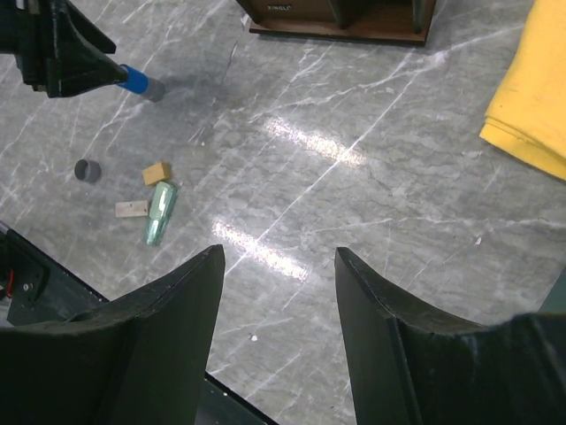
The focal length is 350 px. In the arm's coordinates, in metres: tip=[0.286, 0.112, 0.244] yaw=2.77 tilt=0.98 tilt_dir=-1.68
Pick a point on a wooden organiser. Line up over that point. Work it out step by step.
Wooden organiser: pixel (393, 21)
Going straight down, the gripper lands at: (364, 240)
Error right in the image ≈ 0.035 m
Error up in the image ≈ 0.219 m
Image right, in the arm's axes = (cos(yaw), sin(yaw)) = (cos(2.77), sin(2.77)) = (-0.932, 0.363)
Image up, in the arm's axes = (-sin(yaw), cos(yaw)) = (-0.363, -0.932)
Move = error right * image right + error up * image up = 0.035 * (-0.932, 0.363) + 0.219 * (-0.363, -0.932) = (-0.112, -0.191) m
New position = tip + move = (0.286, 0.112) + (-0.112, -0.191) = (0.174, -0.079) m
Distance to move = sqrt((-0.112)^2 + (-0.191)^2) = 0.221 m
Already lined up (within 0.02 m)? 0.221 >= 0.02, so no
